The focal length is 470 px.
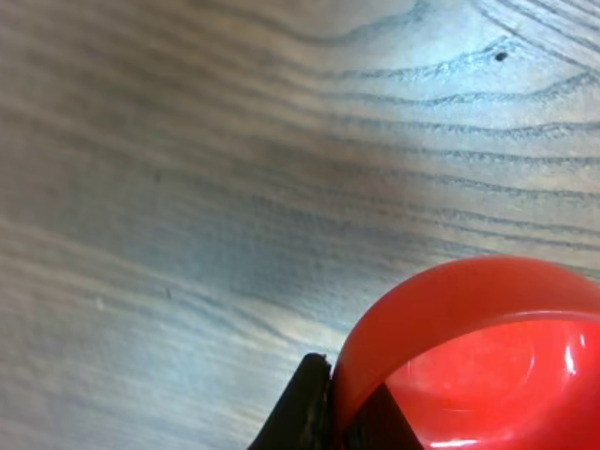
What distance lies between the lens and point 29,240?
185 mm

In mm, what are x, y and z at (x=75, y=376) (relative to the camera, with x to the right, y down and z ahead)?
(-95, 64, 208)

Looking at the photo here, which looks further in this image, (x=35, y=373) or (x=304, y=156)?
(x=35, y=373)

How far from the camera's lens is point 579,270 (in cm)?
17.5

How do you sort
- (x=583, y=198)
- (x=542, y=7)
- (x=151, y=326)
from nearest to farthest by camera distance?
(x=542, y=7) < (x=583, y=198) < (x=151, y=326)

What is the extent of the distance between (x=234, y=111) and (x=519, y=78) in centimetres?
9.8

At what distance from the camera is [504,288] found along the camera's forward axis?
0.261 ft

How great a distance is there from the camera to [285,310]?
189 mm

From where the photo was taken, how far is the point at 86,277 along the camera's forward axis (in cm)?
18.9

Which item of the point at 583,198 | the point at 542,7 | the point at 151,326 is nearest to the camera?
the point at 542,7

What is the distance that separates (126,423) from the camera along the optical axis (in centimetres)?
21.5

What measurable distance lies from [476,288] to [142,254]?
0.137 m

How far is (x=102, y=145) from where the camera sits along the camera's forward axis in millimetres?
169

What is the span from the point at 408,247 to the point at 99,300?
12.4 centimetres

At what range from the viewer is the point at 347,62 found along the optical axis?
153 millimetres

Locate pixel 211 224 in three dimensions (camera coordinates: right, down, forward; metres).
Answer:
(-0.033, 0.000, 0.177)

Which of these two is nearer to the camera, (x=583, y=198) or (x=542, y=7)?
(x=542, y=7)

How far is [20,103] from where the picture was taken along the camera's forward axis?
16.6 centimetres

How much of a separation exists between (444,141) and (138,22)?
10.9 cm

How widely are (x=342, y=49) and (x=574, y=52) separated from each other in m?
0.078

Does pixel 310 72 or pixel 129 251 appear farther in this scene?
pixel 129 251

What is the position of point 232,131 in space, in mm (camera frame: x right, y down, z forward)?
(-23, -33, 164)

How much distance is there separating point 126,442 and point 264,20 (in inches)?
7.48
